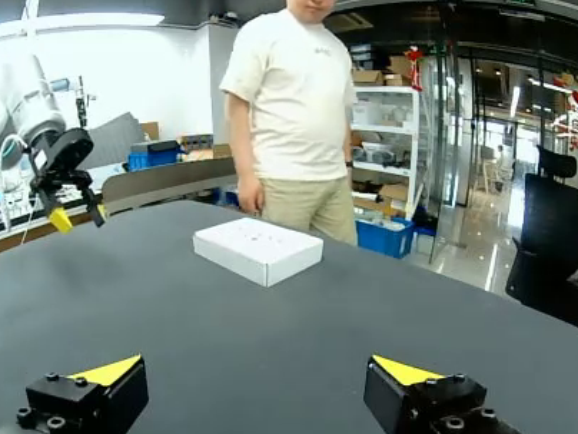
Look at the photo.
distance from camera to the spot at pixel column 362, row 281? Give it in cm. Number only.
46.0
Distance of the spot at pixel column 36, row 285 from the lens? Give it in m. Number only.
0.397
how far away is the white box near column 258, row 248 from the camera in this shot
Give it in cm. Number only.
49.2
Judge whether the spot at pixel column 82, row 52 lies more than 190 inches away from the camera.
Nope.
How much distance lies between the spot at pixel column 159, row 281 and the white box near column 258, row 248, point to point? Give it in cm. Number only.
17.1
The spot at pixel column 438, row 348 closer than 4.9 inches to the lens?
Nope.
